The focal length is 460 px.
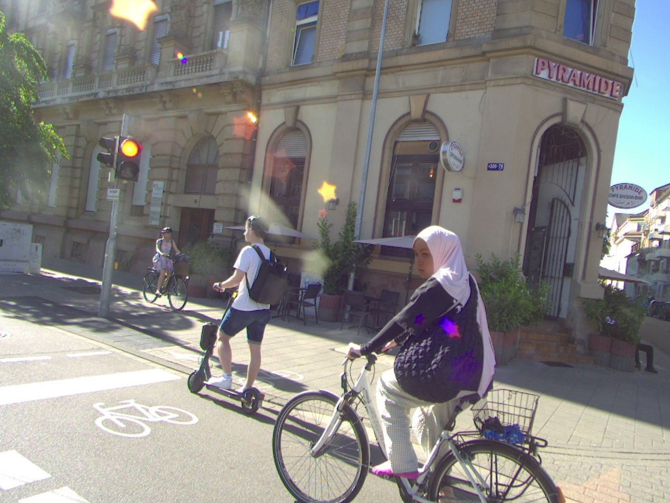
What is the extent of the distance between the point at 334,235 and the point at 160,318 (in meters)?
4.78

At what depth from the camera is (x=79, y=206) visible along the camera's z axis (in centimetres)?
2032

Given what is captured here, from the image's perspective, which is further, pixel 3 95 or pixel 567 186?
pixel 3 95

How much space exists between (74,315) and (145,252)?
8.22m

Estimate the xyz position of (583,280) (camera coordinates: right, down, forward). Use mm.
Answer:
(5601, 616, 10003)

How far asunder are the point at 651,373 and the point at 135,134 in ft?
58.2

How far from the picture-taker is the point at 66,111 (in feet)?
67.0

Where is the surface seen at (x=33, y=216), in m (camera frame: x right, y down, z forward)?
(-13.90, -1.53, 22.56)

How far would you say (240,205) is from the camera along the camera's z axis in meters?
14.4

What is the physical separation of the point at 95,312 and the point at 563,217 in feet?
34.0

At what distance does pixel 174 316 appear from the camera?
969cm

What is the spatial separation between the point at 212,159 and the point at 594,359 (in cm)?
1267

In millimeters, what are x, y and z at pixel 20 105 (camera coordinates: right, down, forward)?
(-9543, -4245, 15017)

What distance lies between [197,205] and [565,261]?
448 inches

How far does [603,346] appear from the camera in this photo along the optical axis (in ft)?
31.1

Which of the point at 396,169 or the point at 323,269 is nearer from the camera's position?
the point at 323,269

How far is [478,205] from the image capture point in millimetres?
9899

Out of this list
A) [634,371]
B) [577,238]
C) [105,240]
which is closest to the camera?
[634,371]

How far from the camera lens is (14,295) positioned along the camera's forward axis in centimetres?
1019

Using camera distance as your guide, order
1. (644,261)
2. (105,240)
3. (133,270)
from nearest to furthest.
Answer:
(133,270) < (105,240) < (644,261)

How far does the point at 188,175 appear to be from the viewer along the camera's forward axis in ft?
54.3

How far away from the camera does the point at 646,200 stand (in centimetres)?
1085

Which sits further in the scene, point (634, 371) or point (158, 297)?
point (158, 297)
